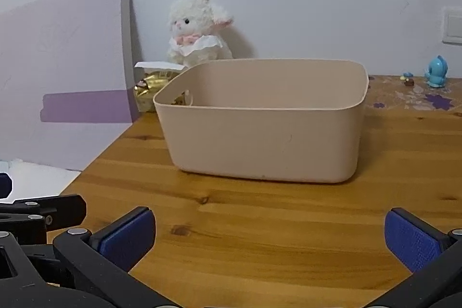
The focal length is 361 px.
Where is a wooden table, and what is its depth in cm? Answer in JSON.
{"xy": [325, 223], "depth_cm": 41.5}
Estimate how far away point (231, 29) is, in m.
0.87
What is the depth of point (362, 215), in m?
0.42
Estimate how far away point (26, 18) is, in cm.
88.4
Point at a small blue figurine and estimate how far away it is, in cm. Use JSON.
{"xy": [437, 72], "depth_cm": 73.8}
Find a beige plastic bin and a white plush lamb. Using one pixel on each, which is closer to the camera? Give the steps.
Beige plastic bin: at (263, 121), depth ≈ 43.3 cm
White plush lamb: at (197, 29), depth ≈ 76.9 cm
Compare the depths: 43.3 < 76.9
Closer: beige plastic bin
